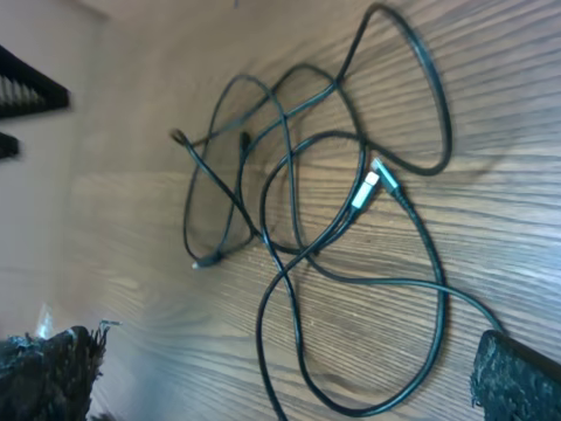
Quick one: depth of point column 194, row 386?
A: 40.9 cm
B: 80.6 cm
=> A: 40.9 cm
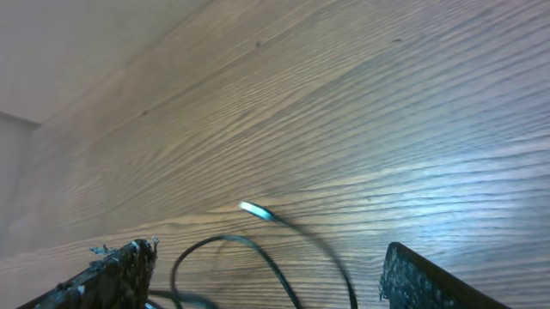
Quick one: depth of point column 430, row 33?
A: 13.0 cm
B: 6.4 cm
C: 26.5 cm
D: 3.1 cm
=> C: 26.5 cm
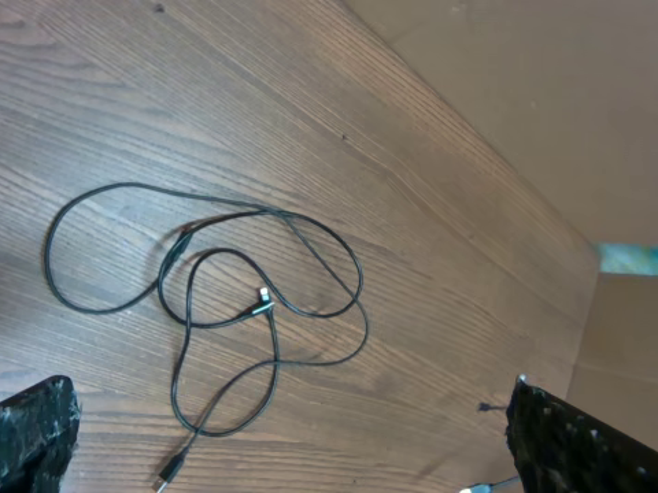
Quick one: depth of point column 399, row 138?
A: 94.7 cm
B: 65.0 cm
=> B: 65.0 cm
